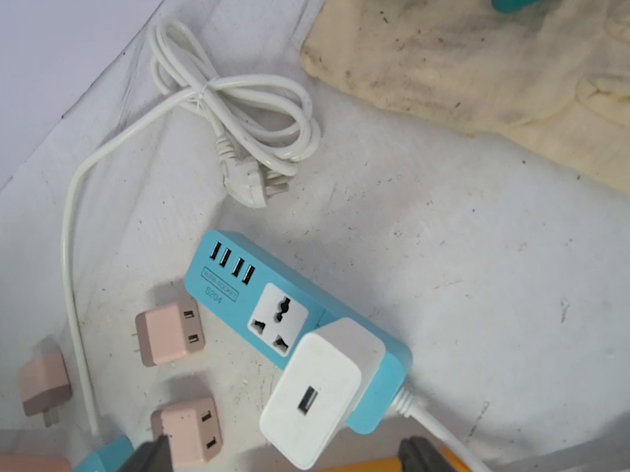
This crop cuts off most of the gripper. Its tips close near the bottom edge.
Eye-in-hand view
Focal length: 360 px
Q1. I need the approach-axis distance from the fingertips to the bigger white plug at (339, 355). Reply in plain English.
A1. For the fingertips to be even with the bigger white plug at (339, 355), the arm must advance 6.3 cm.

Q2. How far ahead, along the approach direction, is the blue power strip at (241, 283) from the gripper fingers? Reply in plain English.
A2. Moving straight along its axis, the tool tip reaches the level of the blue power strip at (241, 283) after 15.1 cm.

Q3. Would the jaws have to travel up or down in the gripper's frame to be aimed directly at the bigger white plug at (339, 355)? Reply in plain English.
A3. For pointing at the bigger white plug at (339, 355), the required vertical shift in the end effector's frame is down.

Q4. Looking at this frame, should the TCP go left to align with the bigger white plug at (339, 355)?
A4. No.

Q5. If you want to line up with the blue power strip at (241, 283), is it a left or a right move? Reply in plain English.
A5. For alignment with the blue power strip at (241, 283), the direction of travel is left.

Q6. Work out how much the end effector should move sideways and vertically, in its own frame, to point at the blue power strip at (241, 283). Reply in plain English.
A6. Aligning the claw with the blue power strip at (241, 283) in gripper coordinates takes 2.9 cm left and 4.0 cm down.

